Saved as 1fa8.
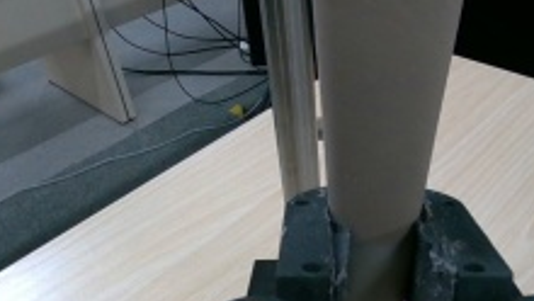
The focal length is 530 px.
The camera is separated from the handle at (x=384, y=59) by sixty-eight millimetres.
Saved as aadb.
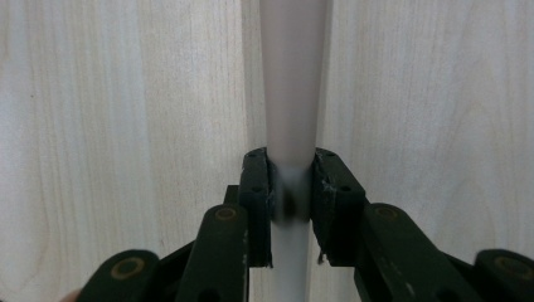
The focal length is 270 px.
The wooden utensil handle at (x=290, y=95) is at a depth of seventy-four millimetres.
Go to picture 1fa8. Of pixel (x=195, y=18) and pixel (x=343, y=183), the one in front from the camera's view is pixel (x=343, y=183).
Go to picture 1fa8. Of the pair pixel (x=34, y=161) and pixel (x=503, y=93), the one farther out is pixel (x=34, y=161).
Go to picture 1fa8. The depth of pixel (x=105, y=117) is one thousand eight hundred seventy-seven millimetres.
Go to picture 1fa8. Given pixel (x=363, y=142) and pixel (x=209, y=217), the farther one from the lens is pixel (x=209, y=217).
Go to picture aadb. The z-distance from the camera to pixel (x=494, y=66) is one hundred five millimetres.
